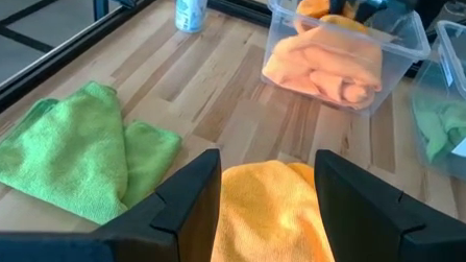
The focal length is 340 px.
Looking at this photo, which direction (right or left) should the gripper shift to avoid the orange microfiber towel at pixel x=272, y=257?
Left.
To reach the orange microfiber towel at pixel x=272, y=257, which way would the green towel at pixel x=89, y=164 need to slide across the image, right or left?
Right.
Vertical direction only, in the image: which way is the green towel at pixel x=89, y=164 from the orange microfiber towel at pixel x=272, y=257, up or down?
Up.
